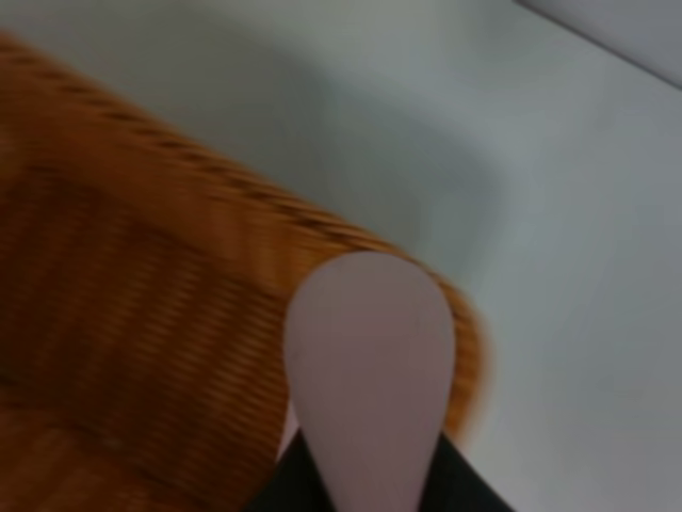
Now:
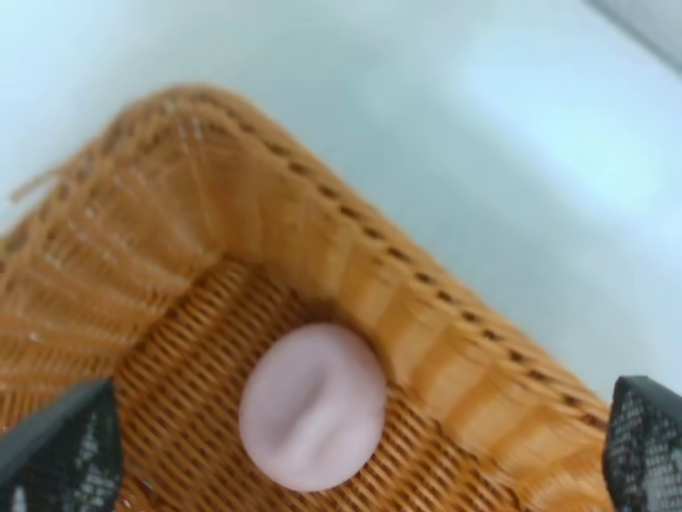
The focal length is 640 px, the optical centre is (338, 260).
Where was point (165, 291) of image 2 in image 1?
out of view
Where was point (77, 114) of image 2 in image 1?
out of view
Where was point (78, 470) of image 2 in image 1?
on the gripper
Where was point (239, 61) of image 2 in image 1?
out of view
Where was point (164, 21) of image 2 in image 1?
out of view
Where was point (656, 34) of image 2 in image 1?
out of view
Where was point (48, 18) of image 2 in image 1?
out of view
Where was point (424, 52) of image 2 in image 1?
out of view
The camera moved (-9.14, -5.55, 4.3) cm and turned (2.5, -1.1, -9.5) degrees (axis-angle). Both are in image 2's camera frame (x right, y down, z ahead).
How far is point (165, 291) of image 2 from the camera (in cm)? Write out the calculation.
Match in image 1: out of view, so can't triangulate
Estimated depth: about 29.9 cm
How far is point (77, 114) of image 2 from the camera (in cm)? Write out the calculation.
Match in image 1: out of view, so can't triangulate
Estimated depth: about 33.9 cm
